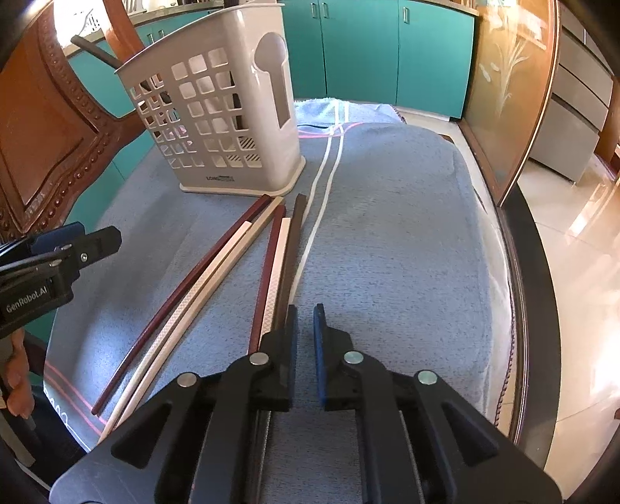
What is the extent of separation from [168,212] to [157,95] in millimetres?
110

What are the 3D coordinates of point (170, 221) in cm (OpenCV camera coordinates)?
(-12.3, -2.7, 19.0)

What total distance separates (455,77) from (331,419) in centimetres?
149.0

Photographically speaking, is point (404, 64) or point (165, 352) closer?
point (165, 352)

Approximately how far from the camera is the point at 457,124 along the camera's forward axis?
1.08m

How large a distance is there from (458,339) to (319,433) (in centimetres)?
9.1

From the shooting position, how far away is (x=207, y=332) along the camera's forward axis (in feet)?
0.41

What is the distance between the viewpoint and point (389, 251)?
0.491 ft

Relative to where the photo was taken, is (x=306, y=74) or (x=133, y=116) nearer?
(x=133, y=116)

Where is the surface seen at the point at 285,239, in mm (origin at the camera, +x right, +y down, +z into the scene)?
(-14, -8, 154)

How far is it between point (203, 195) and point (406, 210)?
181mm

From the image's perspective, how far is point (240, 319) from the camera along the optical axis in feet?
0.42

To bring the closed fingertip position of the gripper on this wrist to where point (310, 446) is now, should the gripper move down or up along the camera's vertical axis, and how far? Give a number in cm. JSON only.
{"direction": "down", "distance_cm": 6.3}

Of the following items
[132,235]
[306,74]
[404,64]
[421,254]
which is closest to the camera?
[421,254]

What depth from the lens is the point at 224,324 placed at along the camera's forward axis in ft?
0.42

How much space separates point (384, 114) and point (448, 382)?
0.26 meters

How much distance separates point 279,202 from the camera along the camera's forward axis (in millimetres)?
183

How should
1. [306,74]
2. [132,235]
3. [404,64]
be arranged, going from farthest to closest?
[306,74]
[404,64]
[132,235]

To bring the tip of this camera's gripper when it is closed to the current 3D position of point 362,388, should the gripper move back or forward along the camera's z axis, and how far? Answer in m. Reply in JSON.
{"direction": "back", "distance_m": 0.068}

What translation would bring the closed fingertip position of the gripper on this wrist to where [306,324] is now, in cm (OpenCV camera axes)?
(-0.2, 0.4, 0.0)

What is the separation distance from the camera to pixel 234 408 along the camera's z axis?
0.172 feet

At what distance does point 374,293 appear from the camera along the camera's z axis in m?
0.14

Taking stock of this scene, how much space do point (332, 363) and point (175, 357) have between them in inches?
3.99

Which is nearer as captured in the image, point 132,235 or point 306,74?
point 132,235

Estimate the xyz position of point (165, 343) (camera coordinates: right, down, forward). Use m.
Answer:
(-0.088, 0.056, 0.121)

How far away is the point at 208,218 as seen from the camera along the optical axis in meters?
0.19

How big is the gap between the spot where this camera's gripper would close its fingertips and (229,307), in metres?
0.05
